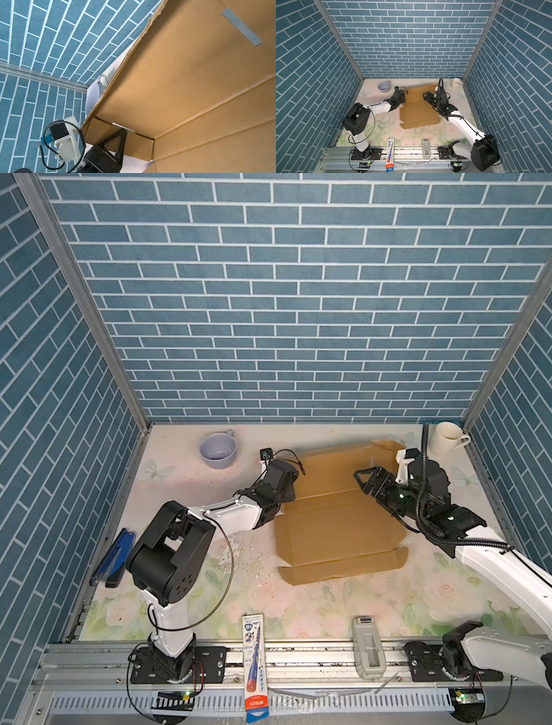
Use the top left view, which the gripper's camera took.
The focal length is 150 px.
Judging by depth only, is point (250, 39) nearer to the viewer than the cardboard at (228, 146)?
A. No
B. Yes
B
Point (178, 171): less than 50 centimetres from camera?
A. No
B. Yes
B
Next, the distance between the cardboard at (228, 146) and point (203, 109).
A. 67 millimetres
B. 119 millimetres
A
